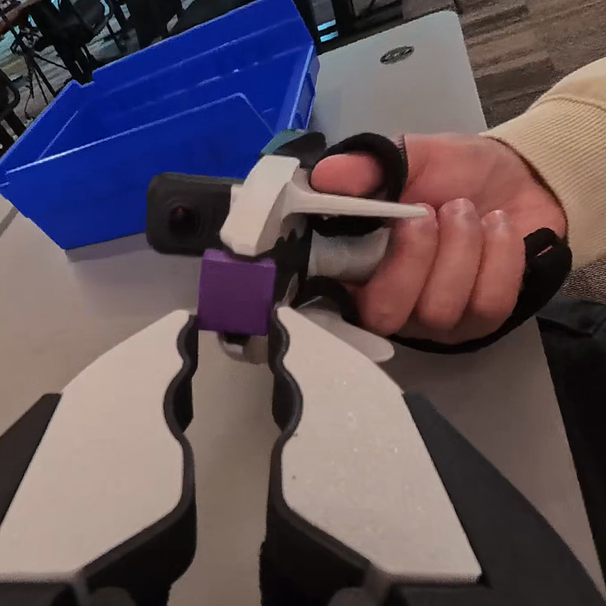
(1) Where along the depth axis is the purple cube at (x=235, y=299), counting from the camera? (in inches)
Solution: 5 inches
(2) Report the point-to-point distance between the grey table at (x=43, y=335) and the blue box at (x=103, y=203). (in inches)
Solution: 5 inches
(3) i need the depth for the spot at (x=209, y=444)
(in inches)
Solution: 11 inches
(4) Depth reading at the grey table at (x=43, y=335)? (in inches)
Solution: 16 inches
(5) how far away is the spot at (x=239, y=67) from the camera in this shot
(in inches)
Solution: 21 inches
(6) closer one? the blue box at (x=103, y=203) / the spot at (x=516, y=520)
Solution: the spot at (x=516, y=520)
